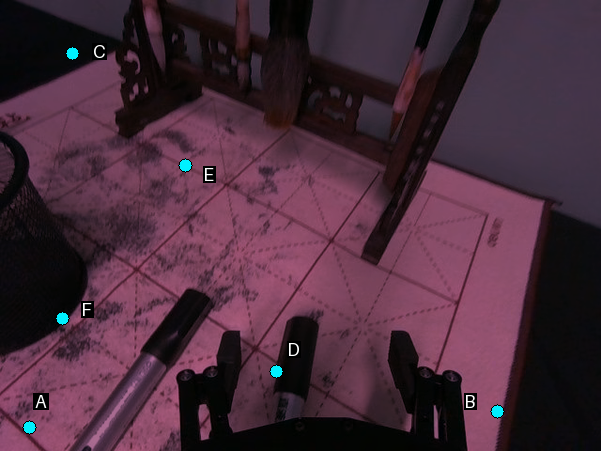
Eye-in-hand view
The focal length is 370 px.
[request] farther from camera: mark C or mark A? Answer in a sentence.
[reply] Mark C sits farther back.
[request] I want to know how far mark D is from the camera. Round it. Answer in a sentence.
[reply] Its depth is about 22 cm.
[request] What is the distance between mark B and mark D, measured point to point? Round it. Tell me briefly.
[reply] Around 13 cm, point to point.
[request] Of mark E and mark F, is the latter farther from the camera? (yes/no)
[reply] No.
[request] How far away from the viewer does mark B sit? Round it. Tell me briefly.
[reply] About 21 cm.
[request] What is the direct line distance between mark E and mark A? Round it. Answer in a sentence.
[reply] I get 21 cm.
